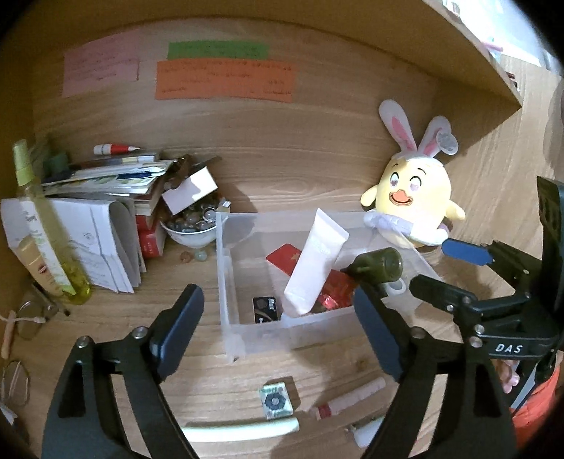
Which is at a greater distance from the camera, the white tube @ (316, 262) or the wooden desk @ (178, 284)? wooden desk
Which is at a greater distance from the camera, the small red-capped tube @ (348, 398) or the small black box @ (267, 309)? small black box
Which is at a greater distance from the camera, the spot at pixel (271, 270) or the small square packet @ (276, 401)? spot at pixel (271, 270)
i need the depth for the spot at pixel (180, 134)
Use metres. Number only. 0.29
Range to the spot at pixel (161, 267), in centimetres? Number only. 29
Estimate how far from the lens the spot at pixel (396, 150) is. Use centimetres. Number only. 41
